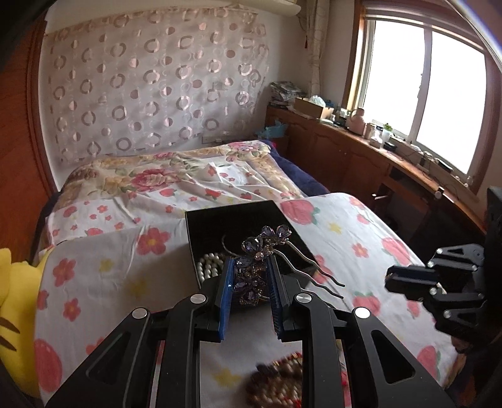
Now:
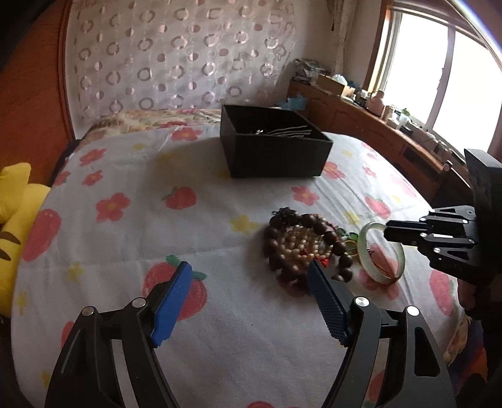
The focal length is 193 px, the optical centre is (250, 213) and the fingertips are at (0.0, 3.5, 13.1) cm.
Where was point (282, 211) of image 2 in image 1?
[262, 368]
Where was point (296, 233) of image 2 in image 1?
[275, 384]
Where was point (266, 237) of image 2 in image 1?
[248, 391]
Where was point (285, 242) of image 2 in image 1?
[266, 392]
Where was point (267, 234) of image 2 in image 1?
[249, 390]
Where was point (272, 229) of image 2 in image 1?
[253, 387]
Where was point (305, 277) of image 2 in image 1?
out of view
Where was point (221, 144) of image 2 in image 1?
[190, 258]
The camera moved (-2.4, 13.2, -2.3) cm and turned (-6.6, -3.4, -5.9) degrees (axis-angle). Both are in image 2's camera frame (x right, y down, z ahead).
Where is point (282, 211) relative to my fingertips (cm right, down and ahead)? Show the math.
In image 1: (262, 368)
Lens distortion: too large to triangulate
Estimated depth ≈ 17.3 cm
Right of the camera = (x - centre x) * depth / focal length = (282 - 250) * 17.3 / 193 = 2.9 cm
Down from the camera = (y - centre y) * depth / focal length = (211 - 213) * 17.3 / 193 = -0.2 cm
Offset = (right, down, depth) - fingertips = (2.9, -0.2, 17.3) - (0.0, 3.5, 13.1) = (2.9, -3.7, 4.2) cm
Is that point where the fingertips would close? no
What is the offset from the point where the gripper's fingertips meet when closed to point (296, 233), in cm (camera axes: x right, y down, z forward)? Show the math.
In image 1: (275, 384)
Lens distortion: too large to triangulate
Estimated depth ≈ 16.8 cm
Right of the camera = (x - centre x) * depth / focal length = (296 - 250) * 16.8 / 193 = 4.0 cm
Down from the camera = (y - centre y) * depth / focal length = (233 - 213) * 16.8 / 193 = 1.7 cm
Offset = (right, down, depth) - fingertips = (4.0, 1.7, 16.8) - (0.0, 3.5, 13.1) = (4.0, -1.8, 3.7) cm
Is that point where the fingertips would close? no
